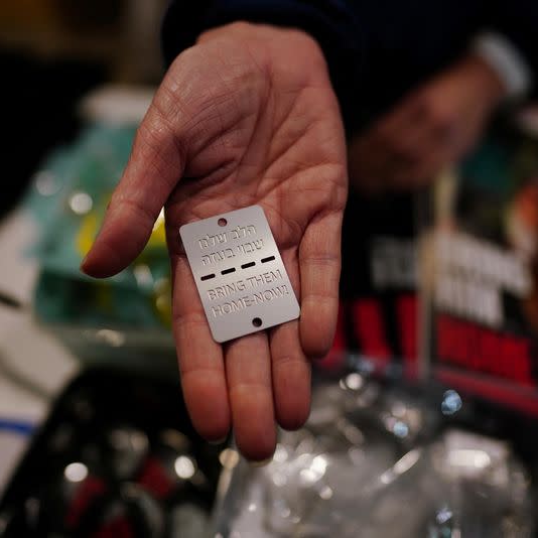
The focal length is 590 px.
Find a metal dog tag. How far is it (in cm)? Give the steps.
Pixel: (239, 273)
Edge pixels: (217, 216), (261, 329)
Apparent size = √((261 - 217)² + (329 - 216)²) = 121 px
Real size ≈ 4.5 cm
Depth = focal length × real size / apparent size = 590 × 4.5 / 121 = 21.9 cm
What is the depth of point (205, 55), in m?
0.240
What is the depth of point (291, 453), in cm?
25.9
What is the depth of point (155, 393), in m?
0.277
